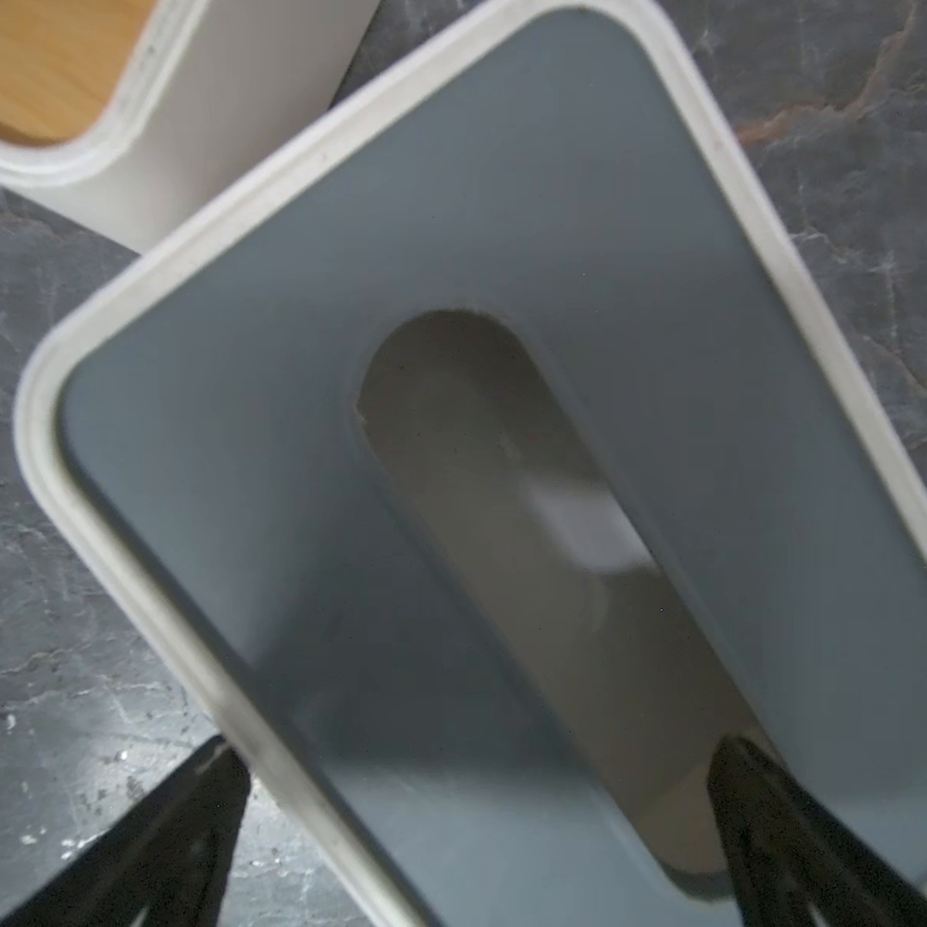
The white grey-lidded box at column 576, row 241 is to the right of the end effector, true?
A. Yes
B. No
A
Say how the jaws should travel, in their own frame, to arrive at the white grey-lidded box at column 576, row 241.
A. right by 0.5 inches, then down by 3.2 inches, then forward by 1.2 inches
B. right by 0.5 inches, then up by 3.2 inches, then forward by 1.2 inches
B
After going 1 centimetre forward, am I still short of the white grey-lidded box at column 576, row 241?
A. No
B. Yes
B
